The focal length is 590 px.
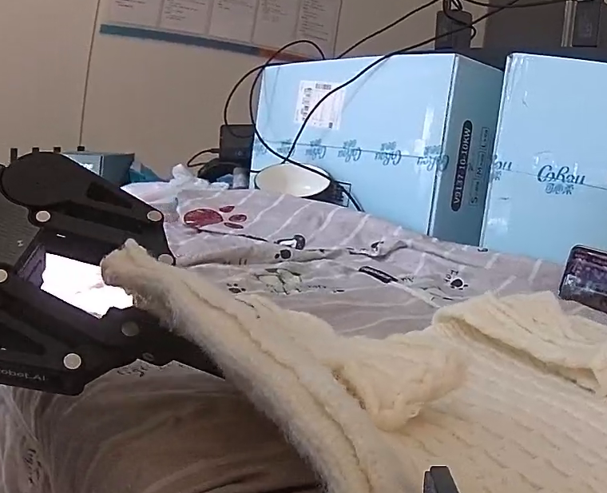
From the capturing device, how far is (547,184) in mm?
611

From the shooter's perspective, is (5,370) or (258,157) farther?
(258,157)

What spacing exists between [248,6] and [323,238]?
210.6 cm

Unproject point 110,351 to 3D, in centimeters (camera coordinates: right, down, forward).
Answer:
(-7.5, 3.8, 21.8)

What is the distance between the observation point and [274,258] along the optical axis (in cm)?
61.6

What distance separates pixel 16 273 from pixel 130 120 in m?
2.23

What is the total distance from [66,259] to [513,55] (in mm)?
554

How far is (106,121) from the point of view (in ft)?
7.36

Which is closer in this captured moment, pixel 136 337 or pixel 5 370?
pixel 5 370

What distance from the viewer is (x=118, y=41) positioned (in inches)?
86.73

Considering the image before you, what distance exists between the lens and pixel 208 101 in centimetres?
251.3

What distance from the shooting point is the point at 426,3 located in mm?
3151

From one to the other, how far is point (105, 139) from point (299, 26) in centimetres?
106.5

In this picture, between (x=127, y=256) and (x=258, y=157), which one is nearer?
(x=127, y=256)

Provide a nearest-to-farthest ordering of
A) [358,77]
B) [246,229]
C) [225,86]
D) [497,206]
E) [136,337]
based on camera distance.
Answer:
[136,337] < [497,206] < [246,229] < [358,77] < [225,86]

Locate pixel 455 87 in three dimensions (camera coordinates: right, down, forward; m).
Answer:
(0.182, -0.201, 0.709)

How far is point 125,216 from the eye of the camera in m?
0.27

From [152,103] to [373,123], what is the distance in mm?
1733

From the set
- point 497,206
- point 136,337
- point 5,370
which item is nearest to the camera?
point 5,370

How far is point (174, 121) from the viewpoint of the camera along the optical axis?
7.984 feet

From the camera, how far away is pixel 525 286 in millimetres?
583

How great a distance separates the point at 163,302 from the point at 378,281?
0.38 meters

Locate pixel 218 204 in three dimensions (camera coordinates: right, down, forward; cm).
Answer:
(-11.9, -6.0, 82.7)
